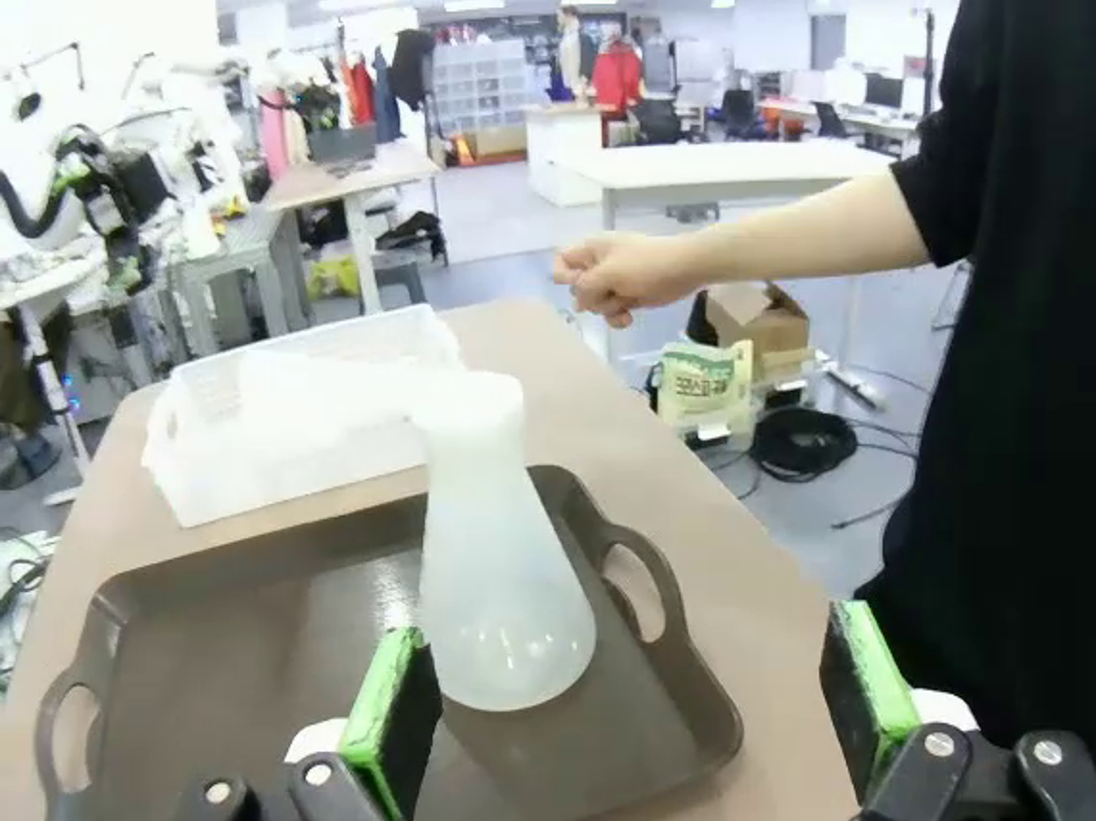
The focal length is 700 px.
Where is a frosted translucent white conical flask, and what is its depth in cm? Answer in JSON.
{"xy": [506, 612], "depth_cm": 33.4}
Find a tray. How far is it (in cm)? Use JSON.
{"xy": [220, 650], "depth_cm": 39.9}
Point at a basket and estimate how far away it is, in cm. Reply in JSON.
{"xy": [216, 472], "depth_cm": 49.8}
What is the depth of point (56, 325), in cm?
190.3
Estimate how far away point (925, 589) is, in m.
0.404
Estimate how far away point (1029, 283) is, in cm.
29.3
